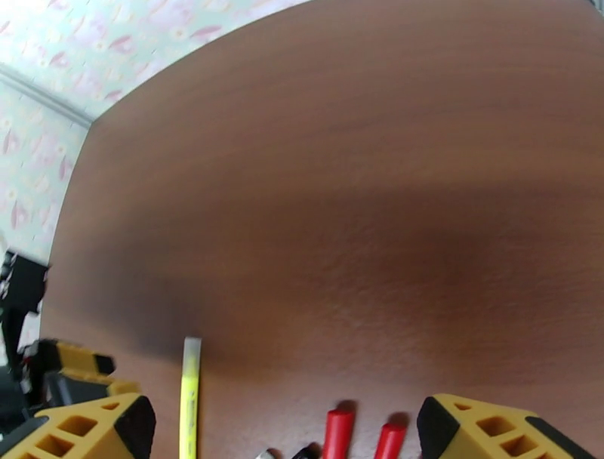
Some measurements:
the spot at x=89, y=93–the spot at x=193, y=318 distance (cm)	67.0
straight-line distance the spot at x=113, y=234 to the spot at x=403, y=41 (cm)	44.6
far object the spot at x=403, y=41 vs the spot at x=89, y=93	spot at x=89, y=93
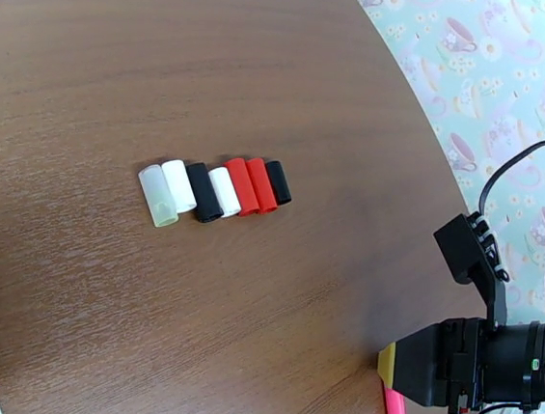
the spot at x=250, y=401–the spot at x=514, y=216 distance (cm)	51.0
straight-line distance the spot at x=165, y=140 to the spot at x=448, y=110 (cm)	49.6
far object the spot at x=514, y=216 vs the spot at x=241, y=171	spot at x=514, y=216
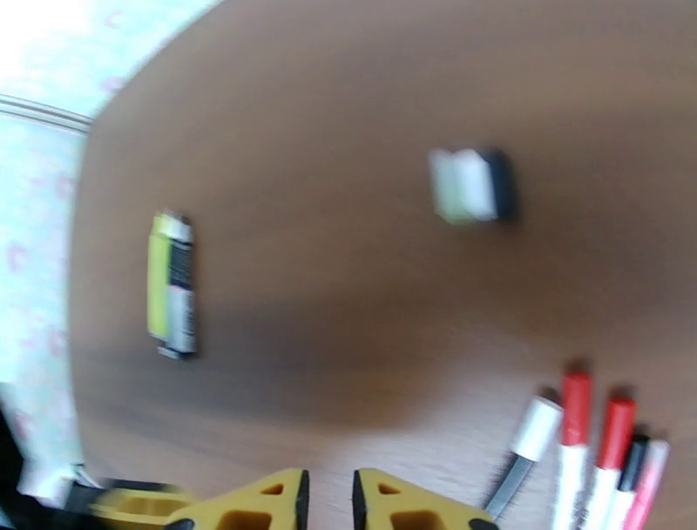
the spot at x=393, y=105–the spot at x=535, y=21 distance (cm)	13.2
straight-line distance the spot at x=509, y=182 to the spot at x=525, y=43 (cm)	11.5
far object the spot at x=360, y=51 vs the spot at x=509, y=182	spot at x=360, y=51
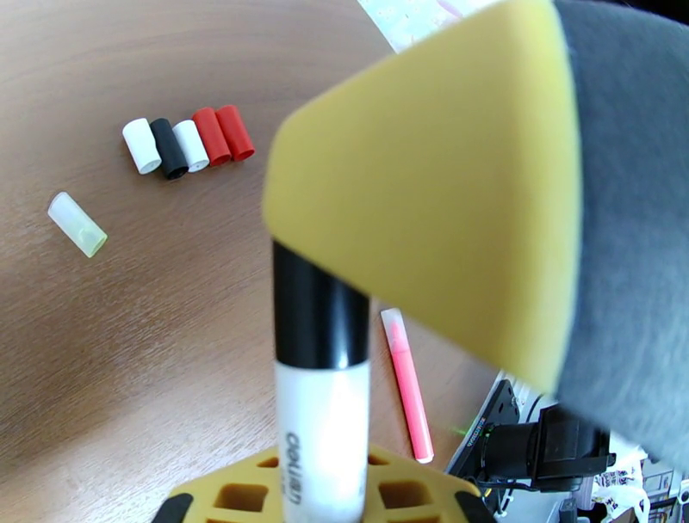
the spot at x=62, y=471–the spot at x=183, y=439 distance (cm)	7.3
straight-line distance the spot at x=350, y=346 to the spot at x=178, y=178 (cm)	19.3
far object the spot at x=178, y=178 vs the spot at x=62, y=471	spot at x=178, y=178
